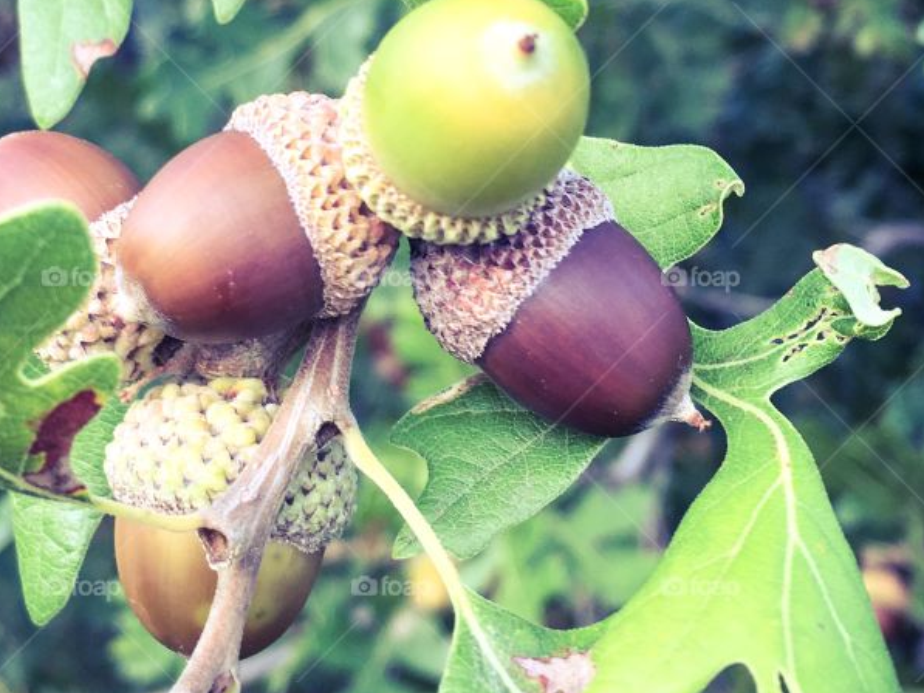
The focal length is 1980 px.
Figure out the length of the acorn cap at (217, 454).
1: 0.03 m 2: 0.02 m
2

In this image, is the small green acorn at (465, 115) narrower than 0.03 m?
1: No 2: Yes
2

